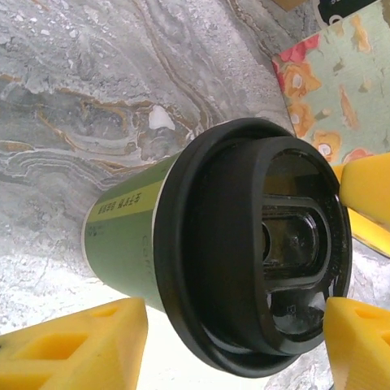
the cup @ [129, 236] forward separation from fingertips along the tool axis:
0.03 m
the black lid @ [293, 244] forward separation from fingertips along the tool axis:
0.03 m
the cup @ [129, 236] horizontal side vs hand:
left
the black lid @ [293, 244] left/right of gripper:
right
